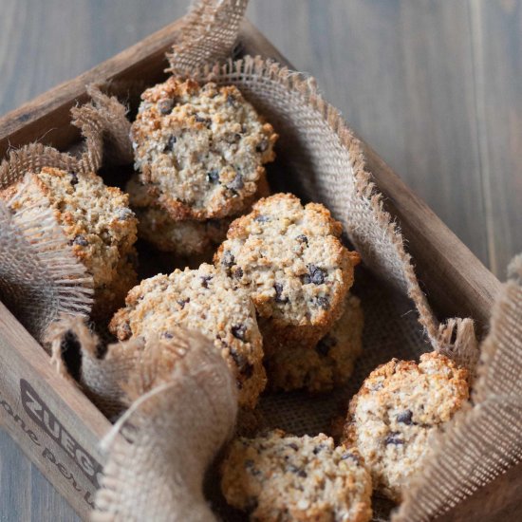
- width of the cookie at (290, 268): 6 cm
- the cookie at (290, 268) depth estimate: 56 cm
